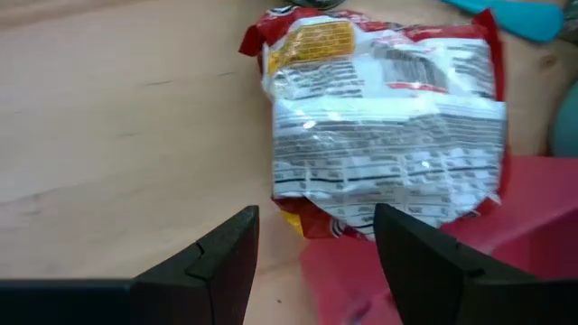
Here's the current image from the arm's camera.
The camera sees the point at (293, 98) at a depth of 0.105 m.
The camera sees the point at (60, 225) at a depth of 0.133 m.
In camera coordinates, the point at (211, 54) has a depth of 0.132 m.
